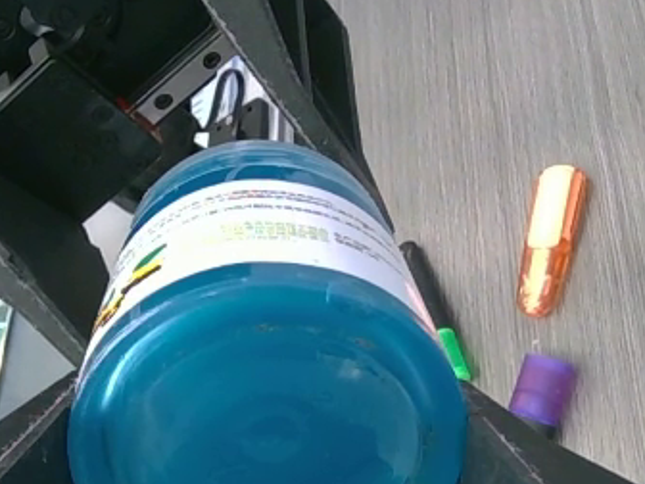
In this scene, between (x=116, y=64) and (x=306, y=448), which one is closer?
(x=306, y=448)

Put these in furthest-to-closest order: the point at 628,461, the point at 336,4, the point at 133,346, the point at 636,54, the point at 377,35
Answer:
the point at 336,4 > the point at 377,35 > the point at 636,54 > the point at 628,461 > the point at 133,346

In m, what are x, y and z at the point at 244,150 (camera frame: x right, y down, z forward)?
(-0.017, -0.020, 0.165)

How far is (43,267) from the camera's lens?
20.0cm

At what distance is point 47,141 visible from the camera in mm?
219

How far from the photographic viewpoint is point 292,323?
10.7cm

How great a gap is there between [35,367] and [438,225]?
0.505 metres

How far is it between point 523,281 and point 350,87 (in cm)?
23.4

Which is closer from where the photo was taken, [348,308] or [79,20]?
[348,308]

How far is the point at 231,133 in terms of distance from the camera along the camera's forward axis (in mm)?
669

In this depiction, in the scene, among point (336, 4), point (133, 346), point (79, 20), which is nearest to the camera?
point (133, 346)

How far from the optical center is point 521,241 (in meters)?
0.436

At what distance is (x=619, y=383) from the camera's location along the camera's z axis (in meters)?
0.366

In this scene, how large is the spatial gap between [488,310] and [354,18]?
303 mm

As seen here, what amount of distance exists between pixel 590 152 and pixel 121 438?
0.374m

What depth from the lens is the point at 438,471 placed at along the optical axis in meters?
0.118

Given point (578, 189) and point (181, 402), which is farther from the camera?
point (578, 189)

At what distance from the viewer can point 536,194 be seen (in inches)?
16.85

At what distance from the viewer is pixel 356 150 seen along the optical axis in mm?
192

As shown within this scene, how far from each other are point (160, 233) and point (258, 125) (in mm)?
523

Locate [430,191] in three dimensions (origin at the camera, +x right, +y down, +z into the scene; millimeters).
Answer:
(70, -32, 499)

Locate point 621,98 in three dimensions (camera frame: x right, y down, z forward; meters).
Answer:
(0.164, -0.078, 0.429)

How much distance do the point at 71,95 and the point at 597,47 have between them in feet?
1.117
